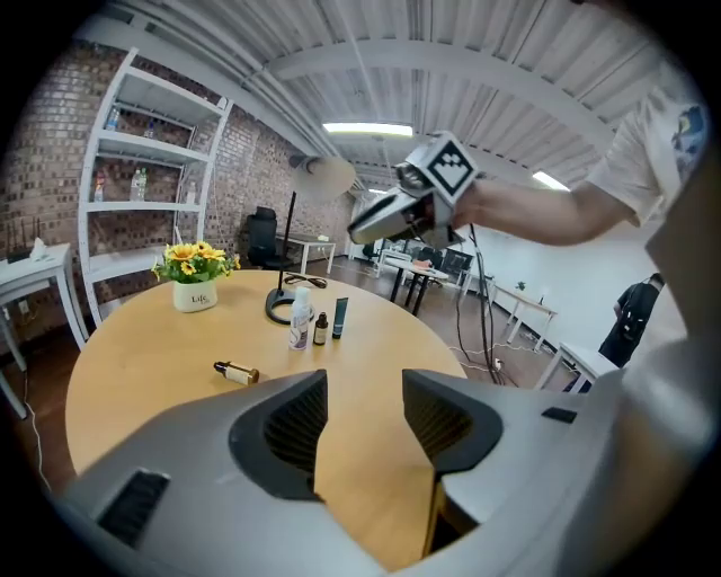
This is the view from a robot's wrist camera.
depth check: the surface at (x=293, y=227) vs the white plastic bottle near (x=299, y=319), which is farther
the surface at (x=293, y=227)
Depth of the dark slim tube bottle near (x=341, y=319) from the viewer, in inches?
16.5 inches
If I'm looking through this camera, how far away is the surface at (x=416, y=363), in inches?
15.8 inches
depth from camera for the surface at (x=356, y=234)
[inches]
8.9 inches
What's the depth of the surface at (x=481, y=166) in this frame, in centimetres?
220.3 centimetres
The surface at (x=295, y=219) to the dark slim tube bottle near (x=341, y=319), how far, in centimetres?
354.1 centimetres
